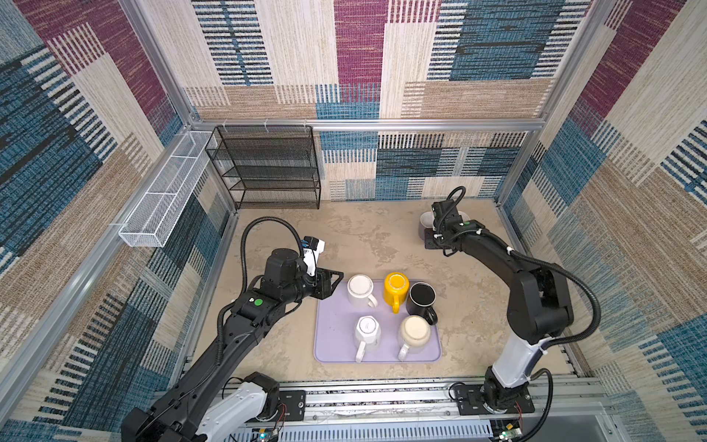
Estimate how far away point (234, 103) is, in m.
0.915
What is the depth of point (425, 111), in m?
0.957
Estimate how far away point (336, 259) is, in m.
1.057
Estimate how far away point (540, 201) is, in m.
1.014
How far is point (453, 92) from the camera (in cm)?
90.5
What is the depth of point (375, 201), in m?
1.267
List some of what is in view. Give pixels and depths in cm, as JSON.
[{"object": "cream upside-down mug", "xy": [415, 330], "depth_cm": 78.8}, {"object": "white upside-down mug", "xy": [359, 288], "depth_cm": 88.6}, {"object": "black ceramic mug", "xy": [422, 295], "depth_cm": 84.8}, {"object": "black mesh wire shelf", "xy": [262, 167], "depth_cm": 112.6}]
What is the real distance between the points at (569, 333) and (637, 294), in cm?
28.7
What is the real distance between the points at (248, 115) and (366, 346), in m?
0.832
